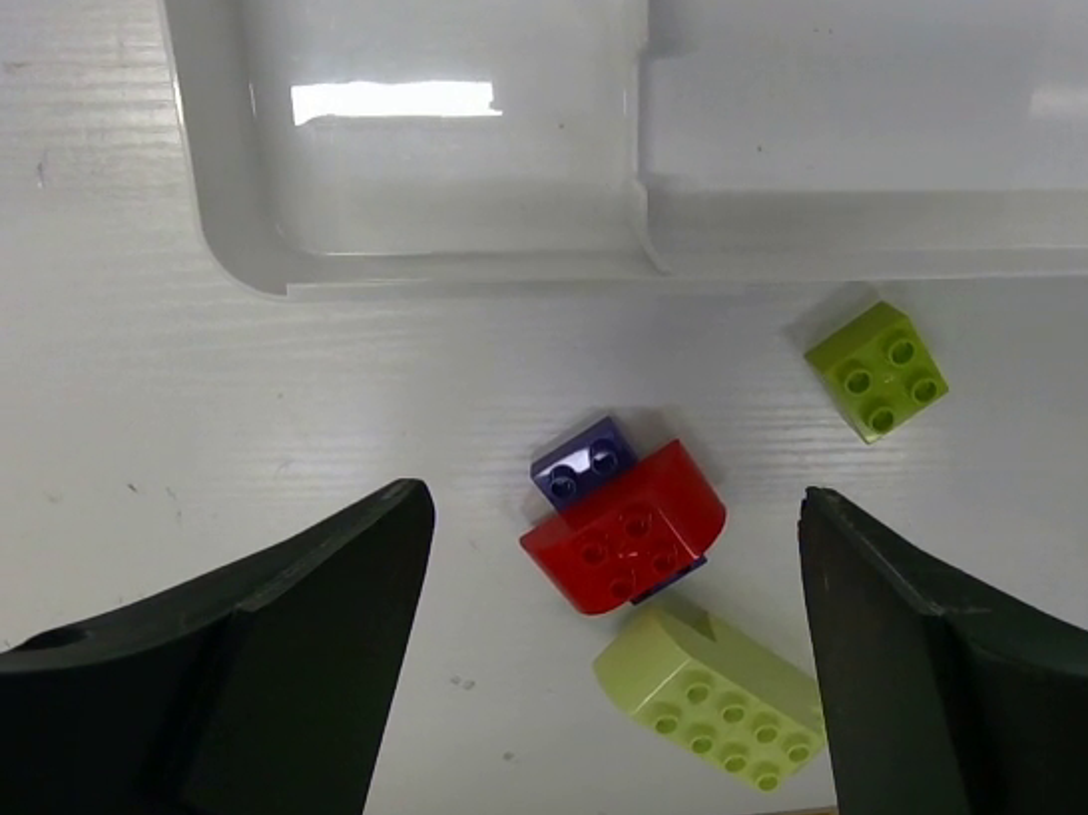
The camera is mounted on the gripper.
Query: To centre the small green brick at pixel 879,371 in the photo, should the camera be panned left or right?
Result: right
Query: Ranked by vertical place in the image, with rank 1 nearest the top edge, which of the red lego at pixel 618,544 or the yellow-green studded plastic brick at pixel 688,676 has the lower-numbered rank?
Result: the red lego
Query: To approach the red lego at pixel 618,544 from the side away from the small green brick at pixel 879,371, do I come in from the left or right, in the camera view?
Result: left
